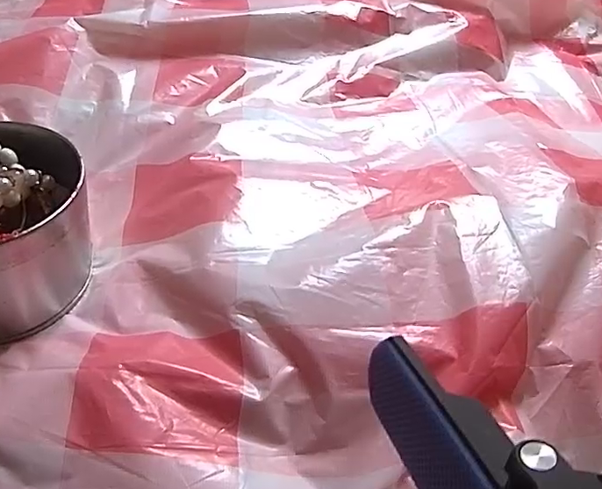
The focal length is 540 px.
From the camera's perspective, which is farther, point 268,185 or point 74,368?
point 268,185

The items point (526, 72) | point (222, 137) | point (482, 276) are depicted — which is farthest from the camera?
point (526, 72)

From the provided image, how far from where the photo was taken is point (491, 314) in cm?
20.2

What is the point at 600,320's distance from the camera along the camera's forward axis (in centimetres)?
21.5

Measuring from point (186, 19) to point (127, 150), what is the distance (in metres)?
0.13

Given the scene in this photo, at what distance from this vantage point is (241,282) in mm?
208

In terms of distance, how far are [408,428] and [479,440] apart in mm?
18

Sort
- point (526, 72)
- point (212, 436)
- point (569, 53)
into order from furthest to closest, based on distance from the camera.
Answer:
point (569, 53) → point (526, 72) → point (212, 436)

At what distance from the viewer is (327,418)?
0.18 meters

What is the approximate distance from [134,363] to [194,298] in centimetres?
3.7

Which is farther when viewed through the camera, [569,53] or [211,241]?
[569,53]

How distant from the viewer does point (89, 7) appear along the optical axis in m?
0.36

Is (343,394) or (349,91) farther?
(349,91)

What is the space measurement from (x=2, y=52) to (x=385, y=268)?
0.26 m

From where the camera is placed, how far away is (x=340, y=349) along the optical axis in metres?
0.19

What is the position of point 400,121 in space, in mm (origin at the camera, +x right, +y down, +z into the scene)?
(64, -73, 325)

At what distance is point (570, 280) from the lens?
21.9 cm

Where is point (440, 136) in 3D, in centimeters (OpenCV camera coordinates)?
(8.6, -6.1, 31.2)

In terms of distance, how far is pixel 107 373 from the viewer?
6.81 inches

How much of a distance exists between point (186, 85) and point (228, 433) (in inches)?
8.76

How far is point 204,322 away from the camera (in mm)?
198

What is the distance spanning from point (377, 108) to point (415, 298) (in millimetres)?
167

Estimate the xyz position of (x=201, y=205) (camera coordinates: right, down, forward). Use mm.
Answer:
(-45, -17, 241)
